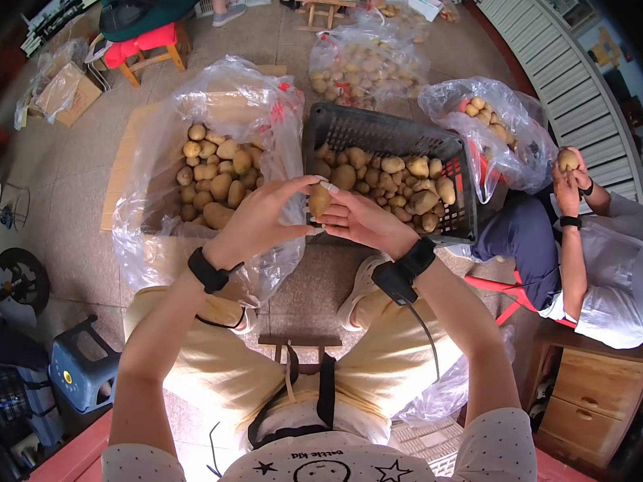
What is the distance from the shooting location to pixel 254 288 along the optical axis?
47.6 cm

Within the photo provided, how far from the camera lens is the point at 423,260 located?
31.3 centimetres

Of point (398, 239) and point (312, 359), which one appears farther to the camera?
point (312, 359)

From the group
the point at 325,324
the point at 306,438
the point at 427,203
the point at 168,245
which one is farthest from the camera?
the point at 325,324

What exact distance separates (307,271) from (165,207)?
47.7 centimetres

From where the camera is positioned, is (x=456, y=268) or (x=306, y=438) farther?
(x=456, y=268)

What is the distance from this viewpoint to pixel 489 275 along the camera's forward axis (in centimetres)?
92.4

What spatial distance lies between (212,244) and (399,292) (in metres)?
0.250

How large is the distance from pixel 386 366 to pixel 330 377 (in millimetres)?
126

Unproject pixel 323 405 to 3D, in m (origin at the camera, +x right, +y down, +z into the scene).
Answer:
(0.006, 0.287, 0.366)

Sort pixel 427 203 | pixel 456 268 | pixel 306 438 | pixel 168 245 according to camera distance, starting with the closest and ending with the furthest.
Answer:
pixel 306 438
pixel 168 245
pixel 427 203
pixel 456 268

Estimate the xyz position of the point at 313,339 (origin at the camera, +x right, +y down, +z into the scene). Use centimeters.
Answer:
(-2.3, 32.6, 77.4)

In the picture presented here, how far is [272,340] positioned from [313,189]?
0.589 m

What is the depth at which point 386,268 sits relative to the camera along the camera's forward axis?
0.321 m

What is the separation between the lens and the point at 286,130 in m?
0.497

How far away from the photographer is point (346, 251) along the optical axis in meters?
0.852

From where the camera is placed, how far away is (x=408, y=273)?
327mm

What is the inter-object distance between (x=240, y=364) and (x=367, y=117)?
0.655 metres

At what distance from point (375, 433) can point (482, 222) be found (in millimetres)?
1021

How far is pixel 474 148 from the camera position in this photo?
1.978 ft

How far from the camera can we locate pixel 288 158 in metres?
0.499

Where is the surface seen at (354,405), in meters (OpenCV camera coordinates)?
(0.068, 0.317, 0.401)

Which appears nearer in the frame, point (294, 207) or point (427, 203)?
point (294, 207)
